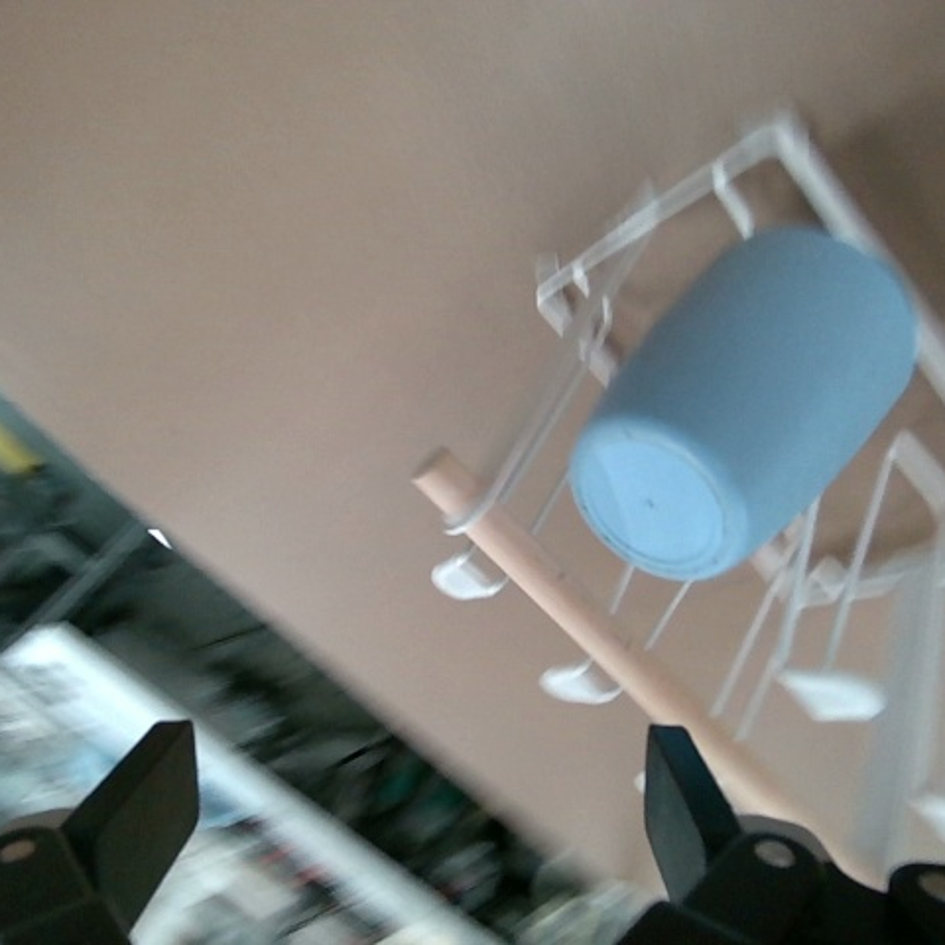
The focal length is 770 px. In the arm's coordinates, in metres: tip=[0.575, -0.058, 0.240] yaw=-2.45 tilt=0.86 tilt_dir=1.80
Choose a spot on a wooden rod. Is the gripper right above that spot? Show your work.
Wooden rod: at (567, 605)
Where the gripper would land: (715, 234)
Offset right in the picture ≈ 0.008 m, ignoring height (the point only appears left of the landing spot because of the viewpoint)
Offset up in the picture ≈ -0.028 m
Picture right, in the arm's axes = (cos(yaw), sin(yaw)) = (cos(-2.45), sin(-2.45)) = (-0.770, -0.638)
Picture up, in the arm's axes = (-sin(yaw), cos(yaw)) = (0.638, -0.770)
Move = offset right × picture right + offset up × picture up = 0.008 × (-0.770, -0.638) + (-0.028) × (0.638, -0.770) = (-0.024, 0.016) m
Target = tip + move = (0.575, -0.058) + (-0.024, 0.016) = (0.551, -0.042) m
Distance to move = √((-0.024)² + 0.016²) = 0.029 m
Lined up (within 0.02 m)? 0.029 ≥ 0.02, so no
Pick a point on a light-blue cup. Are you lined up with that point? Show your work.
Light-blue cup: at (741, 402)
Where the gripper would land: (715, 234)
Offset right in the picture ≈ 0.035 m
Offset up in the picture ≈ 0.041 m, ignoring height (the point only appears below the landing spot because of the viewpoint)
Picture right, in the arm's axes = (cos(yaw), sin(yaw)) = (cos(-2.45), sin(-2.45)) = (-0.770, -0.638)
Picture up, in the arm's axes = (-sin(yaw), cos(yaw)) = (0.638, -0.770)
Move = offset right × picture right + offset up × picture up = 0.035 × (-0.770, -0.638) + 0.041 × (0.638, -0.770) = (-0.001, -0.054) m
Target = tip + move = (0.575, -0.058) + (-0.001, -0.054) = (0.574, -0.112) m
Distance to move = √((-0.001)² + (-0.054)²) = 0.054 m
Lined up (within 0.02 m)? 0.054 ≥ 0.02, so no
